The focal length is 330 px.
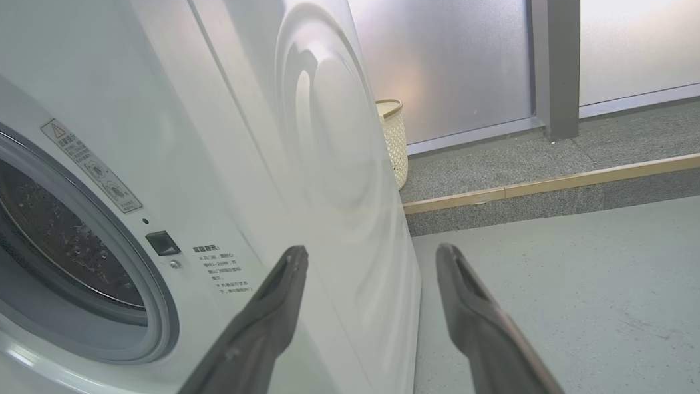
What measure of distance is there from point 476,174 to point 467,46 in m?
0.41

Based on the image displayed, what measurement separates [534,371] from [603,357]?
0.67 metres

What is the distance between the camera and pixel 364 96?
0.56m

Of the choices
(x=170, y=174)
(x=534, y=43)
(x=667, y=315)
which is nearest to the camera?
(x=170, y=174)

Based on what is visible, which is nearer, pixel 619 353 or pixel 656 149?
pixel 619 353

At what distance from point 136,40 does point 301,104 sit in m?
0.16

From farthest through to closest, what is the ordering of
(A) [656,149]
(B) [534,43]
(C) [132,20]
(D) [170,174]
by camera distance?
(B) [534,43] > (A) [656,149] > (D) [170,174] > (C) [132,20]

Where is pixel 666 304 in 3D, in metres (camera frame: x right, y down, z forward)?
(0.613, 0.208, 0.573)

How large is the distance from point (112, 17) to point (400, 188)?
926 millimetres

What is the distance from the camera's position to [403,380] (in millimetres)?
556

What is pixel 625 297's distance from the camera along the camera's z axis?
0.62 metres

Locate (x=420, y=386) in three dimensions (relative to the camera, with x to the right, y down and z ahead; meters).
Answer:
(0.136, 0.367, 0.612)

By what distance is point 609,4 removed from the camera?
0.88m

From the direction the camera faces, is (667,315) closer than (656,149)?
Yes

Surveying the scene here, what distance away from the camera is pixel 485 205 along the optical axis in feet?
3.07

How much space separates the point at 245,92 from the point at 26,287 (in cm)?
47.5

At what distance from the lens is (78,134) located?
23.6 centimetres

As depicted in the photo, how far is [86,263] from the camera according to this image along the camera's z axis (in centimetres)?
53.5

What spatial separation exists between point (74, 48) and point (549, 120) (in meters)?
1.11

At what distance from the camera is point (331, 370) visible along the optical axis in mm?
323

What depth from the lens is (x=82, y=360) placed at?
1.531ft

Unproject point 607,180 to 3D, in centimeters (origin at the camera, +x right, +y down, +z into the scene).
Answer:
(68.0, -4.4, 81.6)
